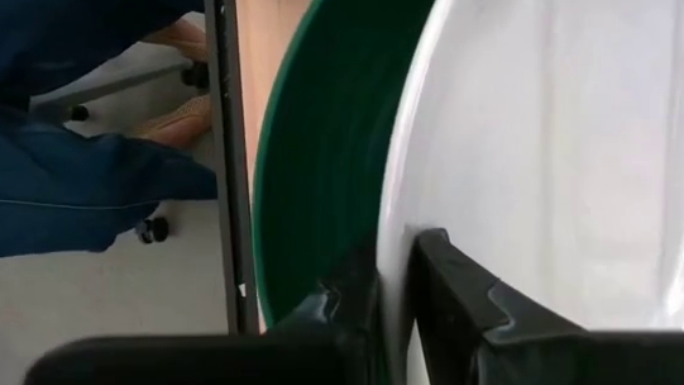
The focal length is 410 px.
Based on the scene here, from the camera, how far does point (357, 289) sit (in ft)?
0.232

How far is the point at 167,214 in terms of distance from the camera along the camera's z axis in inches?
40.49

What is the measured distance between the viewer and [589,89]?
0.127 m

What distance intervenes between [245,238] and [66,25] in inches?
18.79

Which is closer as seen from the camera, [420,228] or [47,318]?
[420,228]

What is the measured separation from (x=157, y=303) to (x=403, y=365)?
1.110 m

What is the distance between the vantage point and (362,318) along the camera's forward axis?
0.062 metres

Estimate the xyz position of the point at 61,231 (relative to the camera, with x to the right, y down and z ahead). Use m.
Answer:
(-0.359, 0.049, 0.535)

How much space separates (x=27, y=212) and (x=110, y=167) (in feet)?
0.340

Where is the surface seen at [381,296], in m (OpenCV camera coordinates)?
(0.008, 0.021, 0.084)

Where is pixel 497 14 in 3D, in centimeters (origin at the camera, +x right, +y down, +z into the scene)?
(3.9, -4.5, 10.1)

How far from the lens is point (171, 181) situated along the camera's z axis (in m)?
0.619

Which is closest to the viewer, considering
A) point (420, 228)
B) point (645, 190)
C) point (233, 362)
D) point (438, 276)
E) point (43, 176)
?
point (233, 362)

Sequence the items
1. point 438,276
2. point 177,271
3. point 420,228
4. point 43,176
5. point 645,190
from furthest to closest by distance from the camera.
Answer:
point 177,271
point 43,176
point 645,190
point 420,228
point 438,276

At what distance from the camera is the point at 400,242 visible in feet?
0.292

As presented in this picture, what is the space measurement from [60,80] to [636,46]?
692mm

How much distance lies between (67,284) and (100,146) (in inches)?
29.88

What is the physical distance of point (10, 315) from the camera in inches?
44.97

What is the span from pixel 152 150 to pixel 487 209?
58.2 centimetres

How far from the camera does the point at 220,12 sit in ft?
0.787

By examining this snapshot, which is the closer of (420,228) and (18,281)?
(420,228)

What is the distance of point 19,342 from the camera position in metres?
1.143

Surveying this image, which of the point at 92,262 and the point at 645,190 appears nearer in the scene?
the point at 645,190
